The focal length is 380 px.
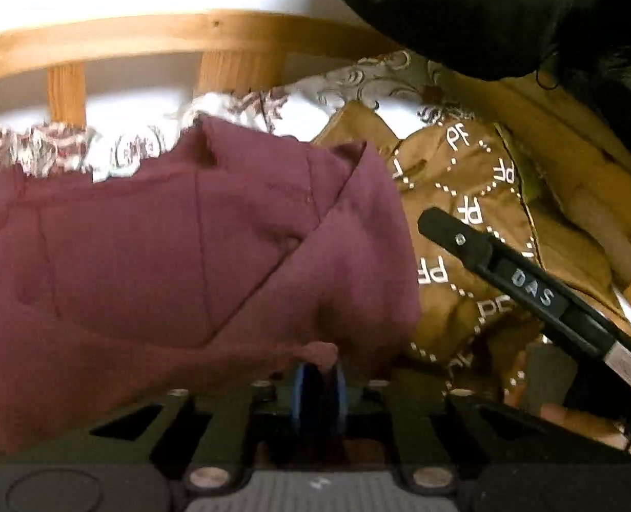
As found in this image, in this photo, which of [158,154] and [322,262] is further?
[158,154]

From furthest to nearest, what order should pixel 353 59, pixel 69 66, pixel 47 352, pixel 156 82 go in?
pixel 353 59, pixel 156 82, pixel 69 66, pixel 47 352

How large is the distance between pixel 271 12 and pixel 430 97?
8.66 inches

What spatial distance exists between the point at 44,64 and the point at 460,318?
47.9 cm

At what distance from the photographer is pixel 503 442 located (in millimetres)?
63

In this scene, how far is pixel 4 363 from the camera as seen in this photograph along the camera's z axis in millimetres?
171

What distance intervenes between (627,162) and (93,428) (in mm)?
538

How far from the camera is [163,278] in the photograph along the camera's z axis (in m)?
0.250

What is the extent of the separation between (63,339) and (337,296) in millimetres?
192

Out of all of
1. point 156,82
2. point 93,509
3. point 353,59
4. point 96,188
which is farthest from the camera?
point 353,59

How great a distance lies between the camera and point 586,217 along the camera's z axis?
40.3 cm

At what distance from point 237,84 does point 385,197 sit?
267 millimetres

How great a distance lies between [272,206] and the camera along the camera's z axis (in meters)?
0.289

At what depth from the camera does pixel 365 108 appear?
39.4cm

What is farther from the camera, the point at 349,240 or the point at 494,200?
the point at 494,200

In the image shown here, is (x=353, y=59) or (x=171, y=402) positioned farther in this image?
(x=353, y=59)

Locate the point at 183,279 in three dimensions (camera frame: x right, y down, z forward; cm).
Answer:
(-9.3, 1.6, 25.5)

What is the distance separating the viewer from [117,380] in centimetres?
20.2

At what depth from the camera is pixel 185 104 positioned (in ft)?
1.423

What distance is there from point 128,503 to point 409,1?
13.41 inches

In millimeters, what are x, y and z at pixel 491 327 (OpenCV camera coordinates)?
(145, 58, 285)

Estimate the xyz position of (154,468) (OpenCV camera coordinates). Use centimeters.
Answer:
(-2.9, 3.8, 5.6)

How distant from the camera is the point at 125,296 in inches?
9.21
